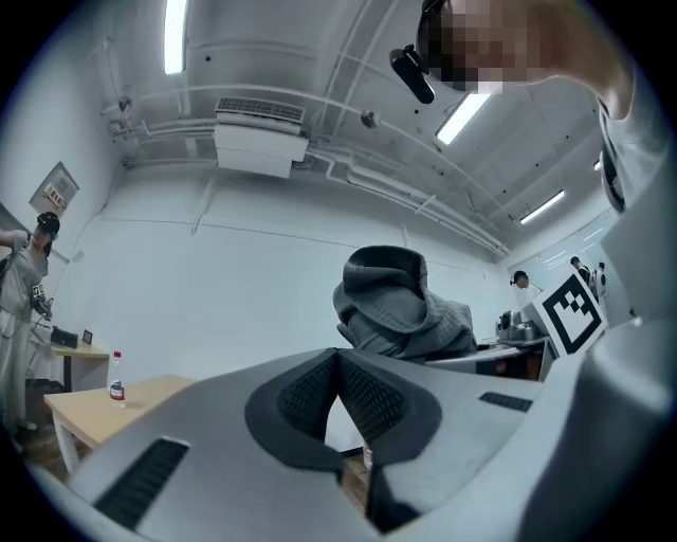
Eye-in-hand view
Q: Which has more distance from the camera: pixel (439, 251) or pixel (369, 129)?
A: Pixel (439, 251), I'd say.
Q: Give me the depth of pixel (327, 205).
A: Approximately 6.9 feet.
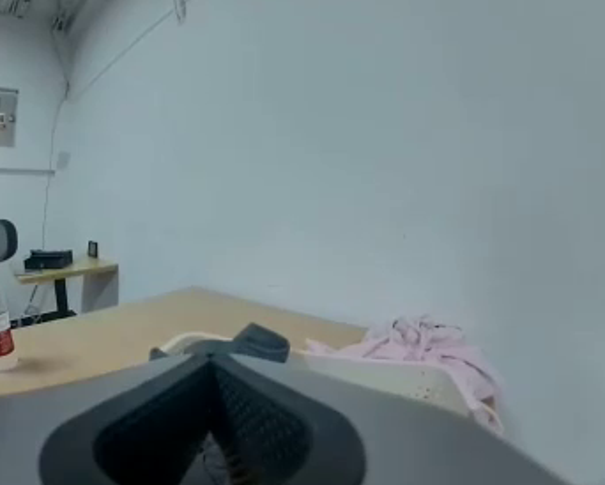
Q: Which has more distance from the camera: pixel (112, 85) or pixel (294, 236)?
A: Pixel (112, 85), I'd say.
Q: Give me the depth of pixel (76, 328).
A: Approximately 1.8 feet.
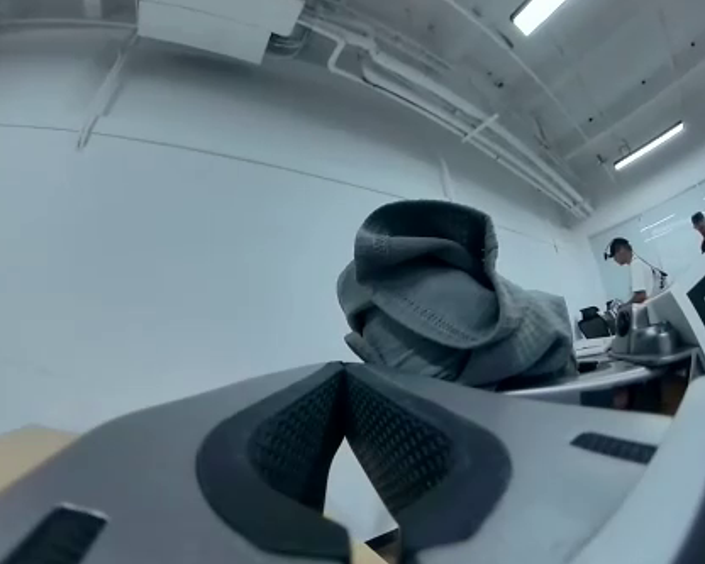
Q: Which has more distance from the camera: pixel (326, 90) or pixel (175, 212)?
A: Pixel (326, 90), I'd say.
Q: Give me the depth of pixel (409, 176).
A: Approximately 6.7 feet.
